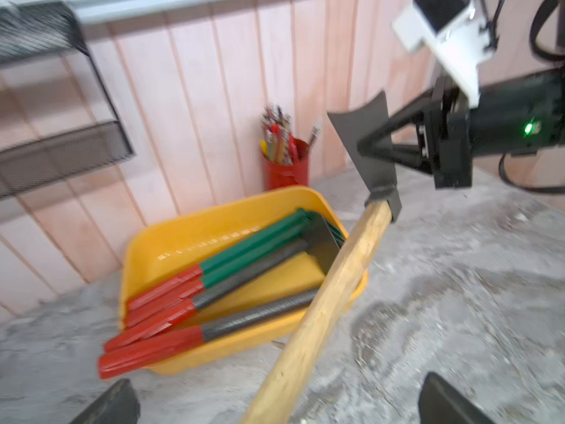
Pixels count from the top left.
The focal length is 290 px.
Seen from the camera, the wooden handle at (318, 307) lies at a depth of 22.8 cm.
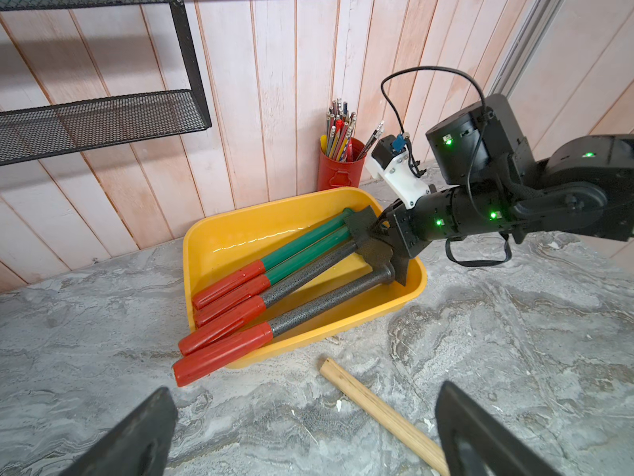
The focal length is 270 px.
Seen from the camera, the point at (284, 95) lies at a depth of 46.7 cm.
